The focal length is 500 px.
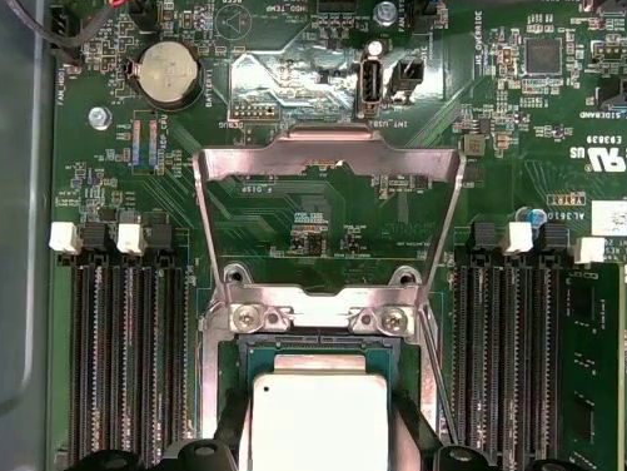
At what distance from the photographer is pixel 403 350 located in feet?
0.53

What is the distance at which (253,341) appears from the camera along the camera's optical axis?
15.8cm

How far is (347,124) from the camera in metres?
0.15

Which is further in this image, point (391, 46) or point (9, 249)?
point (391, 46)

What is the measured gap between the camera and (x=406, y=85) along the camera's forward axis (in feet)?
0.53

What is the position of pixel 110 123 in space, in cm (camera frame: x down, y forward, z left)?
(-3.8, 16.4, 6.8)

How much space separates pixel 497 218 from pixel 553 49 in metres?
0.06

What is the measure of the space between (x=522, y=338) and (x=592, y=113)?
0.08 m

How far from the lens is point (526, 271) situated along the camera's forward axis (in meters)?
0.16

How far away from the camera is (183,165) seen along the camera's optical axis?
6.44 inches

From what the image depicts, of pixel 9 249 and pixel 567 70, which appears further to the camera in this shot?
pixel 567 70

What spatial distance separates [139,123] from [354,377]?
10.9cm

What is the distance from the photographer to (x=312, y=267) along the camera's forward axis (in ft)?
0.54

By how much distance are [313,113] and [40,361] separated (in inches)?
4.79

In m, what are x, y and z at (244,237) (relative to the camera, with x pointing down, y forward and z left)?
(0.001, 0.163, 0.023)

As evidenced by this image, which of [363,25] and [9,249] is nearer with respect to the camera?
[9,249]

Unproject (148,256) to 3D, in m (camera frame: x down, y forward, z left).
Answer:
(0.007, 0.157, 0.053)

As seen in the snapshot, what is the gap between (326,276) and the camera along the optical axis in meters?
0.16

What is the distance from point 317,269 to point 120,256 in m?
0.06

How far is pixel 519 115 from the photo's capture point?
0.544 ft

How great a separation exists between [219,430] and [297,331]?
0.139 ft
